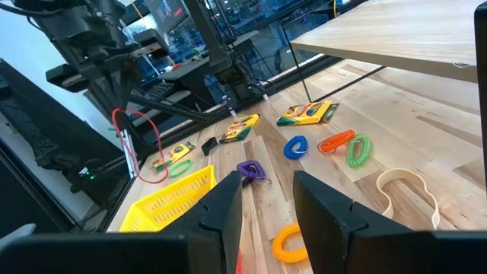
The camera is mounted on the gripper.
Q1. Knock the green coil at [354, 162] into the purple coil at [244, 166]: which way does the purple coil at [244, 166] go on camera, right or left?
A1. left

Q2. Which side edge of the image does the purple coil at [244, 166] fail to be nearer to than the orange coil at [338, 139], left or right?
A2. right

